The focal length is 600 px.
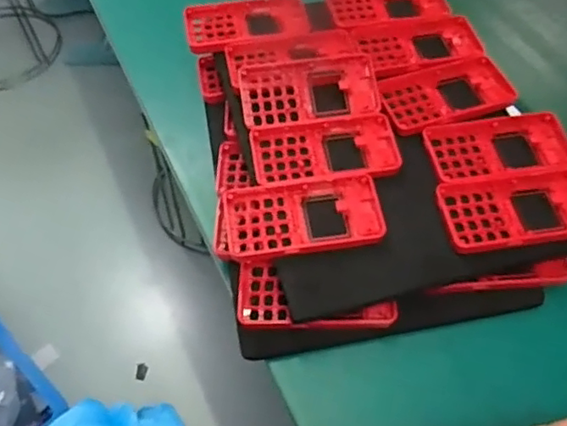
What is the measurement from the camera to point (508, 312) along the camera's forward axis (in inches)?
19.13

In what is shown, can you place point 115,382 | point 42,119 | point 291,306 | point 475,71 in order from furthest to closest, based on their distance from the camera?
1. point 42,119
2. point 115,382
3. point 475,71
4. point 291,306

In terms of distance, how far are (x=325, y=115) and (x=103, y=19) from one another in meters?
1.14

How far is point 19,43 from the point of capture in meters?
1.89

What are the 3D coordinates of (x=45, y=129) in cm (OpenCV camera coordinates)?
(-70.2, -24.7, 178.3)

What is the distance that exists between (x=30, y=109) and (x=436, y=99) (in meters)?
1.55

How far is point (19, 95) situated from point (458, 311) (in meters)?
1.70

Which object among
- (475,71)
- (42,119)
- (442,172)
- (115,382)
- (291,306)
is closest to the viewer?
(291,306)

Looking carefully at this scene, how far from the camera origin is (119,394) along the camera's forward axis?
119.9cm

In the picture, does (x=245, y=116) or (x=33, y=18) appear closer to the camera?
(x=245, y=116)

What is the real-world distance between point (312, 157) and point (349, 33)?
15.9 centimetres

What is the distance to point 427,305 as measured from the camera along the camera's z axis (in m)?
0.47

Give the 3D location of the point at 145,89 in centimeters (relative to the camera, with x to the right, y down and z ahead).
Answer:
(-38.0, -34.0, 166.1)

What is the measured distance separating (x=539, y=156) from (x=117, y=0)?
4.095ft

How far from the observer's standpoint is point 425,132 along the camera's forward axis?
20.85 inches

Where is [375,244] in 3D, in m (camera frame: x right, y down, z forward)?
(0.073, 0.025, 0.475)

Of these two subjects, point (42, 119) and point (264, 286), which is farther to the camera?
point (42, 119)

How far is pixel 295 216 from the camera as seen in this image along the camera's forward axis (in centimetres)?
48.7

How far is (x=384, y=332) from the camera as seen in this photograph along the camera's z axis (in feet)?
1.53

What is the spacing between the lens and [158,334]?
136.0 centimetres

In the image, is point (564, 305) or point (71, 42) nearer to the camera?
point (564, 305)

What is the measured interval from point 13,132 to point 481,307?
1.62 meters

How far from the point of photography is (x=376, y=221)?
47.7cm
